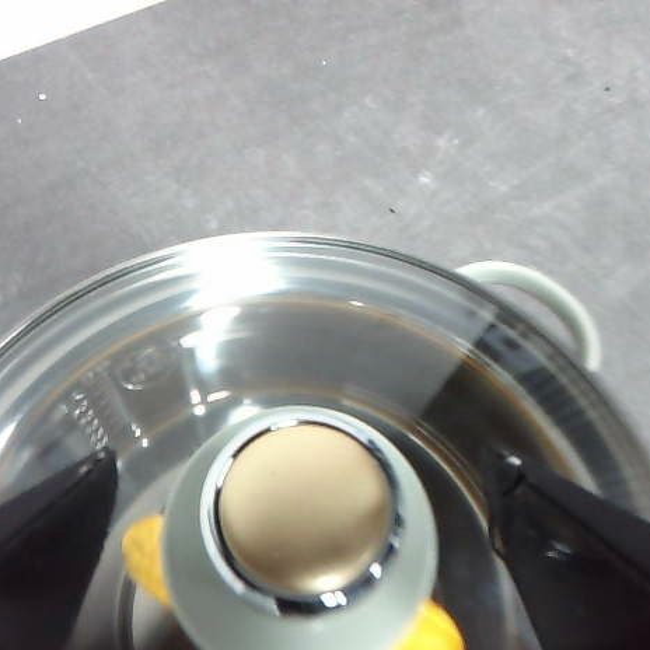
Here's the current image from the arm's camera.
From the wrist camera's view, on which side of the gripper, right or left, could another object sit while sharing the corn near [437, 647]'s side? Answer: right
Would a small move of the gripper to the camera's right take it farther from the corn near [437, 647]? Answer: no
